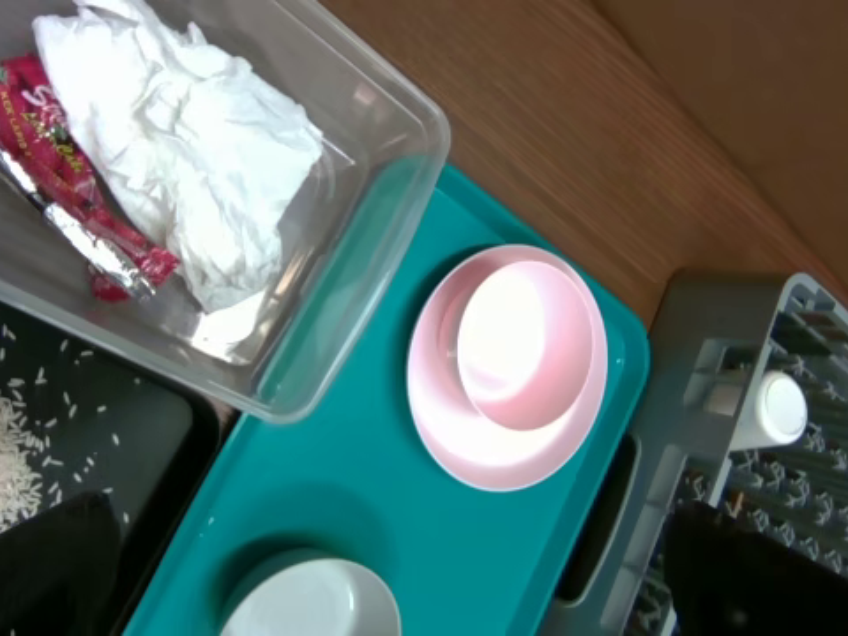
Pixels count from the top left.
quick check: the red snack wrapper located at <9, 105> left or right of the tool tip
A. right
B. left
B
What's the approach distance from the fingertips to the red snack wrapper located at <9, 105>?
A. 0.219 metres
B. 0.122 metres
A
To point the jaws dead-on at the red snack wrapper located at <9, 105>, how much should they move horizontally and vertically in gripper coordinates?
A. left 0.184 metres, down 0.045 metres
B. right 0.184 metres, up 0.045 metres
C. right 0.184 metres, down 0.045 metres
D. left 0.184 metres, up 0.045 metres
D
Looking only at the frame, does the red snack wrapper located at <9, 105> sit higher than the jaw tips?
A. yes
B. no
A
